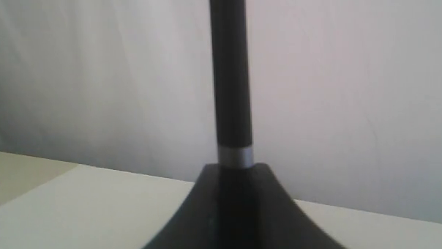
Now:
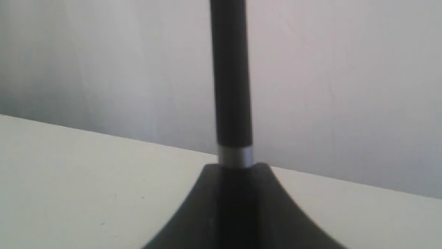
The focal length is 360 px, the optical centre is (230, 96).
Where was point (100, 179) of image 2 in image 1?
hidden
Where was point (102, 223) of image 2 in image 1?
out of view
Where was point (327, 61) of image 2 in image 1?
[368, 104]
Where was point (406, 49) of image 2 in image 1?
out of view
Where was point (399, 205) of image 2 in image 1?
out of view
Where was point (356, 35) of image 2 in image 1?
[392, 78]
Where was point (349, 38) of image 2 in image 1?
[386, 81]
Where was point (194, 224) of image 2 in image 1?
on the gripper
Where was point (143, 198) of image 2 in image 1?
hidden
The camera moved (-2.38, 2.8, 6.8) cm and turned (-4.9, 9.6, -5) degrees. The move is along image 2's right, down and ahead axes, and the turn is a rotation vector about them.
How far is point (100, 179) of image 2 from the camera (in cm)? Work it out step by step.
Same point in image 1: hidden, so can't triangulate
Estimated depth ≈ 53.1 cm
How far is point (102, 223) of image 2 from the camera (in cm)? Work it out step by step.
Same point in image 1: out of view, so can't triangulate
Estimated depth ≈ 43.5 cm
